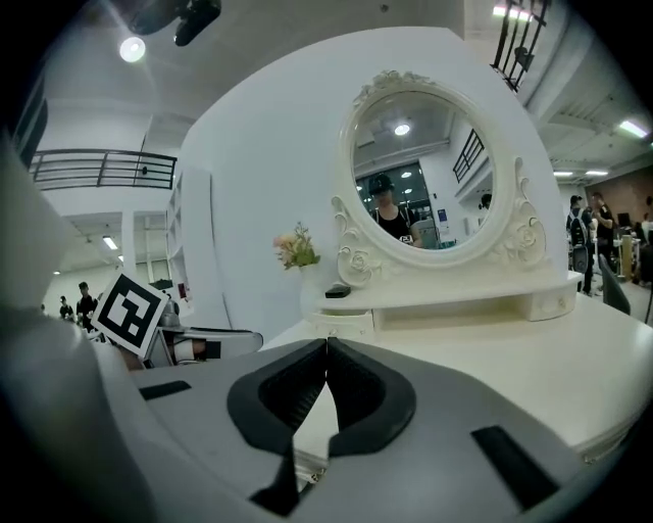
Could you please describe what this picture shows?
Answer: A gripper is held in front of a white vanity with an ornate oval mirror and a vase of flowers, in a large indoor space with people in the background.
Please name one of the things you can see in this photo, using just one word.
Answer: Mirror
How much distance separates the camera from point (296, 308)?
Answer: about 27.4 inches
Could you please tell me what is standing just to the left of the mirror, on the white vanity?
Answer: A vase of flowers
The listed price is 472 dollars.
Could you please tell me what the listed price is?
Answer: The listed price is 472 dollars.
